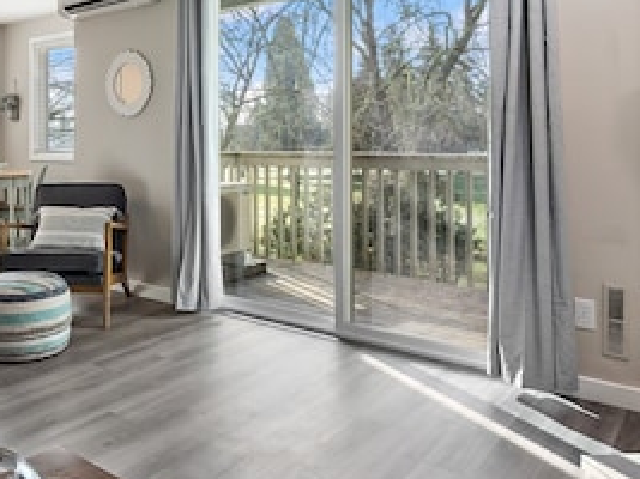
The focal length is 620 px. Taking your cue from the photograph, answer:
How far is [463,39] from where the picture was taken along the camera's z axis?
3.21 metres

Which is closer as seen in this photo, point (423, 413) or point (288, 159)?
point (423, 413)

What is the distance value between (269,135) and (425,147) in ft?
3.38

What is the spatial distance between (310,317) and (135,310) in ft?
3.69

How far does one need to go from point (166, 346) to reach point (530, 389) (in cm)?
173

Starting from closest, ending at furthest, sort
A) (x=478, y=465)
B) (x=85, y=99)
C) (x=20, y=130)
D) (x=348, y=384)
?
(x=478, y=465) → (x=348, y=384) → (x=85, y=99) → (x=20, y=130)

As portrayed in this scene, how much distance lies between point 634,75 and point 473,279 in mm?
1178

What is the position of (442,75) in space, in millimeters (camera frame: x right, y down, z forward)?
(598, -859, 3292)

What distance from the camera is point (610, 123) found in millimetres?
2887

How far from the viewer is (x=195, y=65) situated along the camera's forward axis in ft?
12.5

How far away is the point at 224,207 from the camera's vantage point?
13.6 ft

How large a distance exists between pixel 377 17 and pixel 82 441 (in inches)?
101

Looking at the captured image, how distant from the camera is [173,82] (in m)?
3.99

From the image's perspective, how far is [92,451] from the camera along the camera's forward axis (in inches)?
87.9

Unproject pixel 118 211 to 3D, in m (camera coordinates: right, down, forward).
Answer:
(-1.35, -0.18, 3.98)

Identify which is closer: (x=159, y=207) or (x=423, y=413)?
(x=423, y=413)

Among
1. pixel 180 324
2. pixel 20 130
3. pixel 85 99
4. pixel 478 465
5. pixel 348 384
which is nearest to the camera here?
pixel 478 465

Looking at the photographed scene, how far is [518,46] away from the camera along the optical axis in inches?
113

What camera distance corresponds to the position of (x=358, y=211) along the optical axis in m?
3.65

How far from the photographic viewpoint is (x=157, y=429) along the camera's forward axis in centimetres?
244

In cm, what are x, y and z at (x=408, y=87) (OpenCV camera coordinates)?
(44, -82, 338)

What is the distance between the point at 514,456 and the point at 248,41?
8.90 ft

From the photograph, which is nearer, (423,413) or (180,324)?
(423,413)
